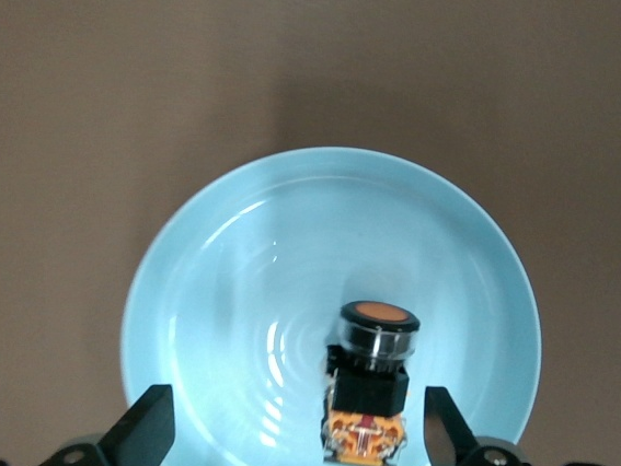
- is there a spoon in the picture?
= no, there's no spoon
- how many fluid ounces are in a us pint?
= there are 16 us fluid ounces in a us pint.
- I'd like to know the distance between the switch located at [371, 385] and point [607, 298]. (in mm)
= 126
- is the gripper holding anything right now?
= it doesn't look like it's holding anything, since its black fingers are open on either side.
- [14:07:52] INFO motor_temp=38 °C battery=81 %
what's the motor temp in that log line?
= 38 °C
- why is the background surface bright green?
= it's not green, it's brown
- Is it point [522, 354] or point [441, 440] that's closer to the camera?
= point [441, 440]
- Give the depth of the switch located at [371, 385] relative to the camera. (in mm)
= 175
